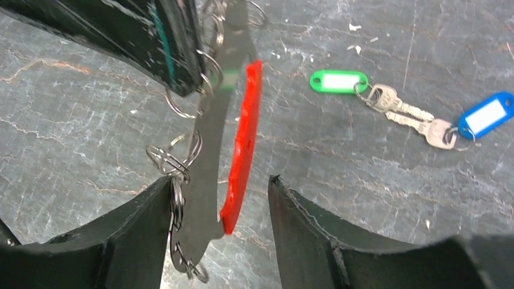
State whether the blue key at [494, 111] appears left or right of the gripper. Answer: Right
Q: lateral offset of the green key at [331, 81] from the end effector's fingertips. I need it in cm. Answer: 9.7 centimetres right
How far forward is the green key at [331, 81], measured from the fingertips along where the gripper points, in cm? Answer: 13.1 centimetres
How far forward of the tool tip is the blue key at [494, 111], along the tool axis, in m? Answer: 0.084 metres
